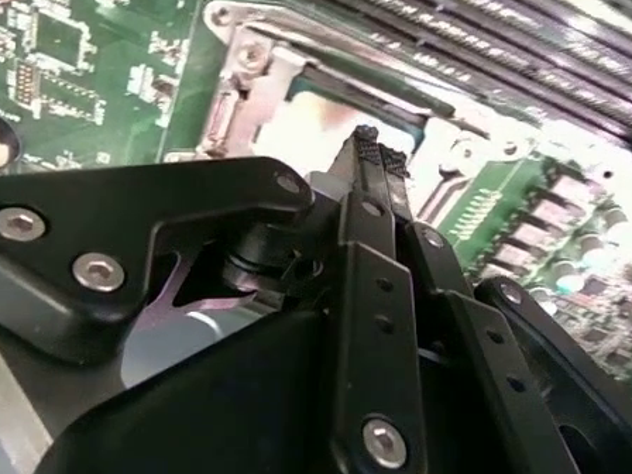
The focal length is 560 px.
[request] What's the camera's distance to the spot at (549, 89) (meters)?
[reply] 0.153 meters
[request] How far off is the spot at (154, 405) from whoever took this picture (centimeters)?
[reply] 6.4 centimeters
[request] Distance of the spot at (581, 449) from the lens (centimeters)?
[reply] 9.6 centimeters
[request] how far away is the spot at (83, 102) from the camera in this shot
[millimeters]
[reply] 183 millimeters
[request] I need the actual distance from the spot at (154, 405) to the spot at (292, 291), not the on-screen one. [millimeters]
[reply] 47 millimeters
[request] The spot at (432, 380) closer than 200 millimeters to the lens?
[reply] Yes
